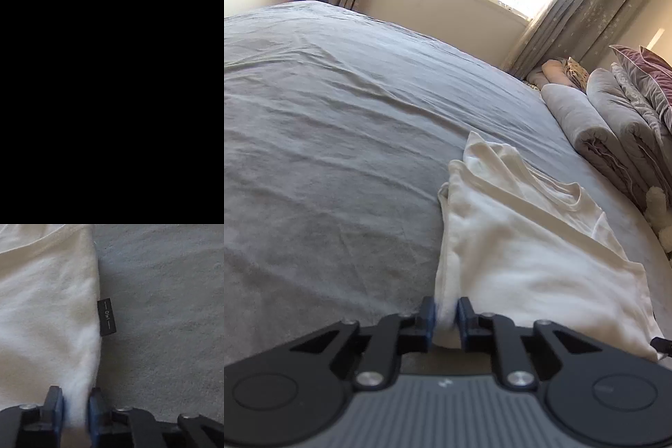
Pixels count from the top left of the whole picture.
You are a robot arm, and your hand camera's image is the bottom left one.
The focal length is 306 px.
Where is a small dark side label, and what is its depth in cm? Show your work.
Pixel: (106, 317)
Edges: (102, 299), (109, 334)
Size in the image = √((109 - 102)² + (334 - 299)²) = 36 px
Physical size ≈ 2.1 cm
Distance = focal length × physical size / size in the image = 306 × 2.1 / 36 = 17.9 cm
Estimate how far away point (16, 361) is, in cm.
16.3
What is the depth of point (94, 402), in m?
0.112
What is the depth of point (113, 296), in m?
0.209
